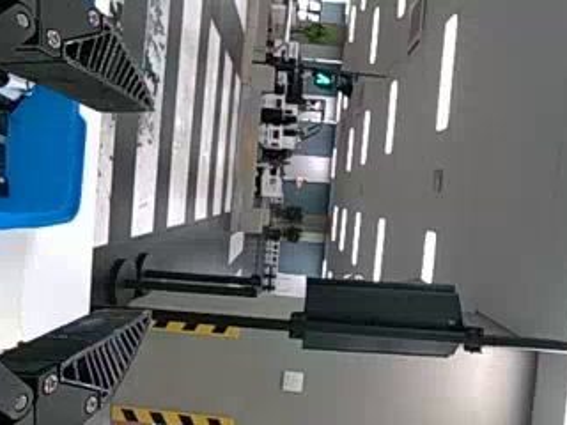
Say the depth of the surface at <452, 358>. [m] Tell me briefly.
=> In camera coordinates, the surface at <452, 358> has a depth of 2.37 m.
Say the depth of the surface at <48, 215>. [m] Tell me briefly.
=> In camera coordinates, the surface at <48, 215> has a depth of 0.40 m.
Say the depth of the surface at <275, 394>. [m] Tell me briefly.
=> In camera coordinates, the surface at <275, 394> has a depth of 2.40 m.
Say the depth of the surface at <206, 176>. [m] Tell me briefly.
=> In camera coordinates, the surface at <206, 176> has a depth of 4.57 m.
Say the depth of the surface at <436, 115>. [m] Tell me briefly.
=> In camera coordinates, the surface at <436, 115> has a depth of 4.47 m.
